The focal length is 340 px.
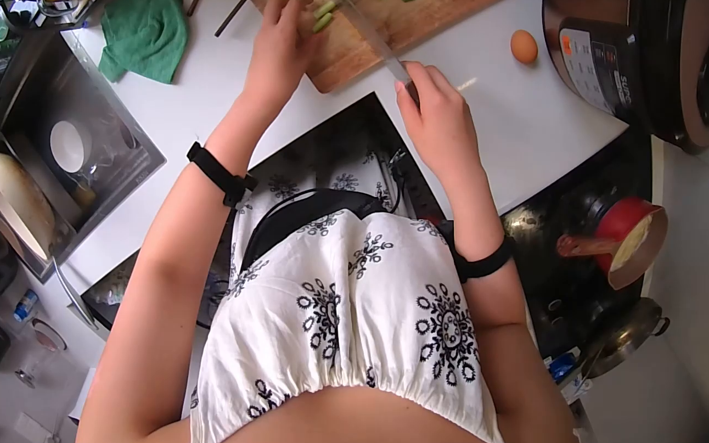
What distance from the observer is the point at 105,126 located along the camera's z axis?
63.6cm

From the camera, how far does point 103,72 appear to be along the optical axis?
1.269ft

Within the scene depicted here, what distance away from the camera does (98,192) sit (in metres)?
0.72

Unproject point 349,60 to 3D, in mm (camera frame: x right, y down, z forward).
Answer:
(-5, -216, 418)

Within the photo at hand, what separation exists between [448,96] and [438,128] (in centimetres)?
3.6

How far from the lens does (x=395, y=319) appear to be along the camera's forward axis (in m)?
0.26

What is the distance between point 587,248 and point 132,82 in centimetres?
76.7

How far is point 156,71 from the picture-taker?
404 millimetres

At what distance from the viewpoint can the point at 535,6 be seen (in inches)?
14.72

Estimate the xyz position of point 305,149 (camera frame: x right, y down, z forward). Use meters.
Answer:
(-0.123, -0.183, 0.836)

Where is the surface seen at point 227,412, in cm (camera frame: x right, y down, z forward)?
(-8.0, 12.8, 18.4)

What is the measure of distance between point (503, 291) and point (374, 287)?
17.5 cm

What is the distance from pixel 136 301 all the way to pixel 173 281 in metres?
0.05

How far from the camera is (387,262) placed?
0.31 meters

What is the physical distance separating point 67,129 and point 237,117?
0.59 m

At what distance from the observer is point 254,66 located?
34.8cm

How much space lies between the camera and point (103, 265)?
1.998ft
